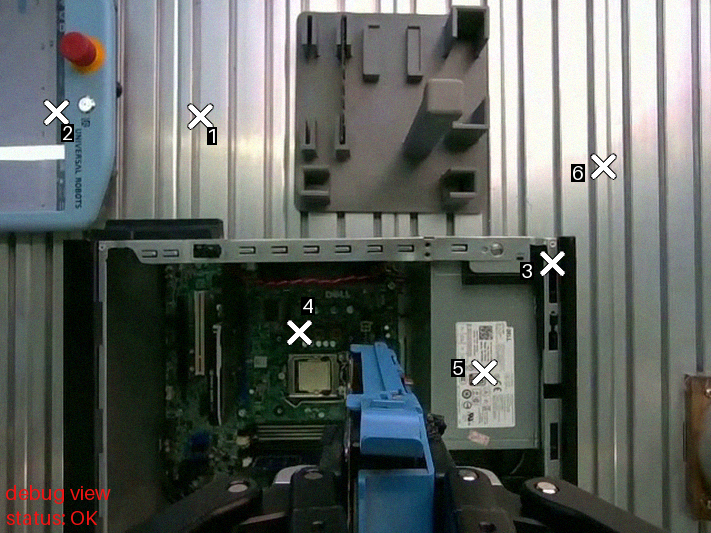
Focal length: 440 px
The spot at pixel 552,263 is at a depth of 31.3cm.
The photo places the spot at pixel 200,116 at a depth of 47.6cm.
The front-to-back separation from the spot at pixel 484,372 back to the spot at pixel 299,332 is 13.5cm.
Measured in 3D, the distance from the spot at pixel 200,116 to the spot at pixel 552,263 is 38.5cm.
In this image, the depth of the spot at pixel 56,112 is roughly 43.8cm.
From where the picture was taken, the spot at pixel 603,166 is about 48.4cm away.
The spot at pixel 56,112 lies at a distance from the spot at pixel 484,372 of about 47.4cm.
